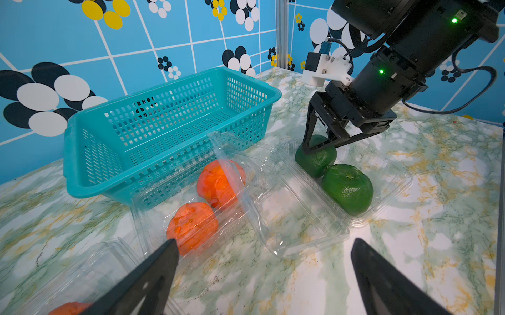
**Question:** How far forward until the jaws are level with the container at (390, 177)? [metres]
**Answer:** 0.201 metres forward.

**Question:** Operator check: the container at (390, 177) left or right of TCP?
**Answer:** Right, no doubt.

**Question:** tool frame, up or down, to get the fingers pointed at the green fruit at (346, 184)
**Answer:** It's down in the gripper's frame.

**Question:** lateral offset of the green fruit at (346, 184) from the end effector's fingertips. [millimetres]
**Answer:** That's 124 millimetres right.

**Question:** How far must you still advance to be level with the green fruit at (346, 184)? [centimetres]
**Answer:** About 14.5 centimetres.

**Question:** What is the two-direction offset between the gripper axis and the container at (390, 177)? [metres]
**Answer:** Shift 0.234 metres right and 0.104 metres down.

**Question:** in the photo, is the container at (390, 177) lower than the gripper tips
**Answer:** No.

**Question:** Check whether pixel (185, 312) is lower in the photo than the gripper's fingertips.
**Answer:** Yes.

